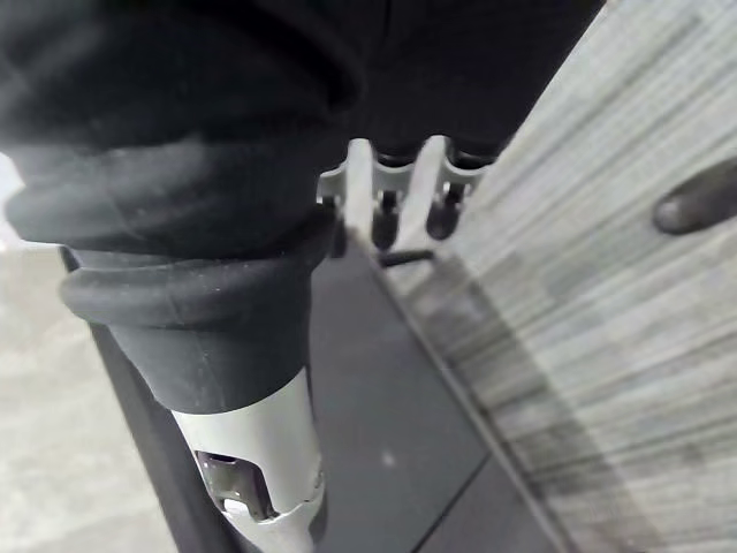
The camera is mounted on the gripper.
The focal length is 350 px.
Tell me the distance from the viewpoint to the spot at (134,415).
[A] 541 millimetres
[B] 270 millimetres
B
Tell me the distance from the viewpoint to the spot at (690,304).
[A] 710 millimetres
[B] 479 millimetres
B
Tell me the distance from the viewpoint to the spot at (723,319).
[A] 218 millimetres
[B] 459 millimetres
B
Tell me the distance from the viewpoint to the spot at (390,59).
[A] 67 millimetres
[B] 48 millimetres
A
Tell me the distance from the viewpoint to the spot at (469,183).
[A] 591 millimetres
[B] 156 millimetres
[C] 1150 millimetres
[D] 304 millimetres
B
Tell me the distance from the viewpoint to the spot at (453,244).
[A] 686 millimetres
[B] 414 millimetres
A
